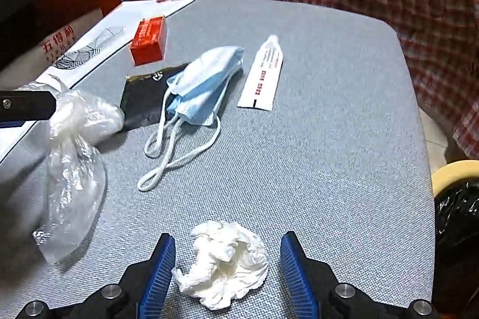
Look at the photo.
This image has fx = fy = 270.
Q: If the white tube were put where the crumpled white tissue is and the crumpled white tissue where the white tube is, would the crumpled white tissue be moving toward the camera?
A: no
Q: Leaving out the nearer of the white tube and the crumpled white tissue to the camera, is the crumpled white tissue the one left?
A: no
